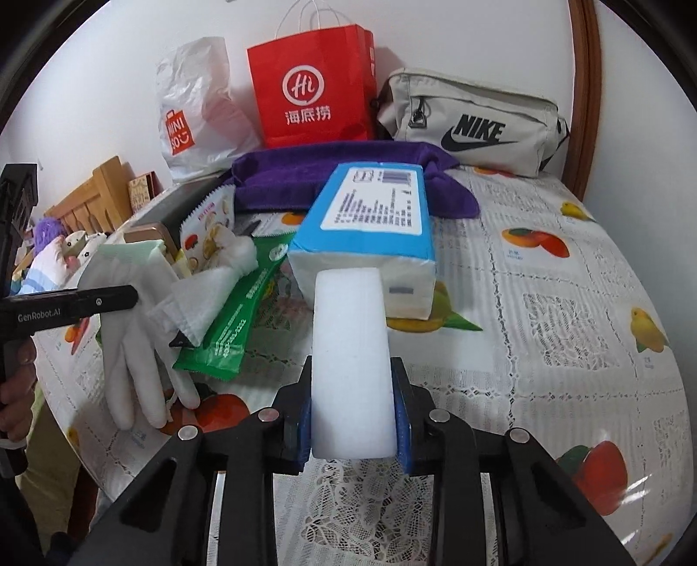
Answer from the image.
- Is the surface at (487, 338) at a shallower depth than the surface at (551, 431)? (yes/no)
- no
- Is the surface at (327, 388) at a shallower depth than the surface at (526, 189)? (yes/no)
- yes
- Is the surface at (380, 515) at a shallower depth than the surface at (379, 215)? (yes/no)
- yes
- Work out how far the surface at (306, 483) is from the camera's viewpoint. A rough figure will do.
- 11 cm
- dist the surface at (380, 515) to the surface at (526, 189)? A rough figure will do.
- 47 cm
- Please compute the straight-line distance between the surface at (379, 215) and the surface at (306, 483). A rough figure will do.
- 17 cm
